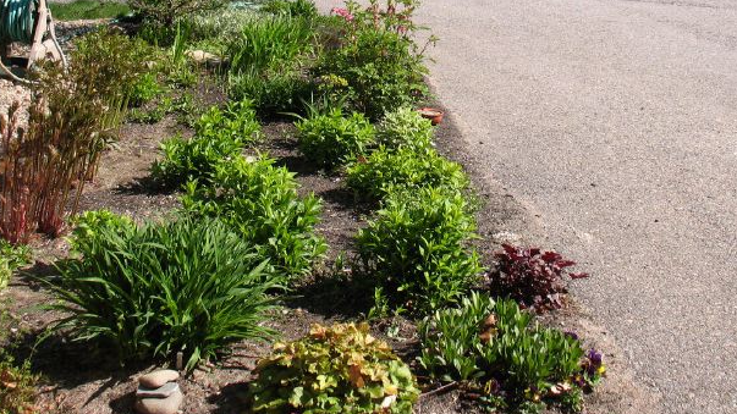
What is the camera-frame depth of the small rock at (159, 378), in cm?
364.8
